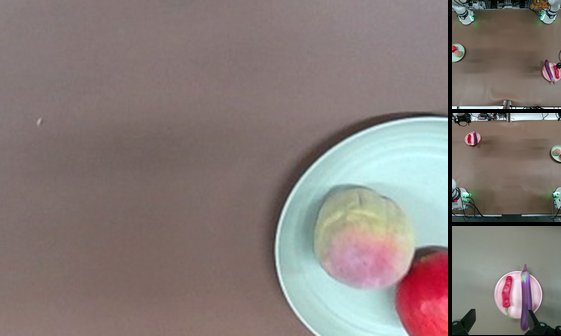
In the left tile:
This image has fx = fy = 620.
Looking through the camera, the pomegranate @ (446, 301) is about 463 mm away.
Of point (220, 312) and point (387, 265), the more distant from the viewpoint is point (220, 312).
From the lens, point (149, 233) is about 545 mm away.
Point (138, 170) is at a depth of 524 mm.
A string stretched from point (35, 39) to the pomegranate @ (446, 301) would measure 379 mm.
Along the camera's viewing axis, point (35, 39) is 493 mm out.
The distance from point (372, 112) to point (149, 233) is 216 mm.
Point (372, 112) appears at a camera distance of 482 mm.
